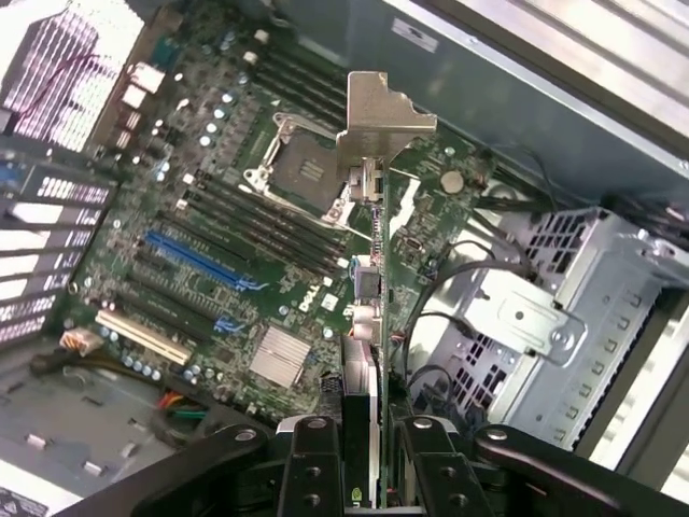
the drive cage at pixel (538, 313) distance from lens (cm): 30.5
the motherboard at pixel (215, 215) depth from viewpoint (cm): 37.2
greater camera distance (the gpu at pixel (373, 313), the spot at pixel (57, 85)): spot at pixel (57, 85)
d(the drive cage at pixel (538, 313), the motherboard at pixel (215, 215)) (cm): 27.3
the spot at pixel (206, 351) distance from viewpoint (cm): 38.1
the spot at pixel (427, 177) z-depth (cm): 37.6
point-to-point distance the gpu at pixel (373, 313)–the spot at pixel (206, 351) (cm): 27.1
the spot at pixel (248, 317) camera distance (cm): 38.0
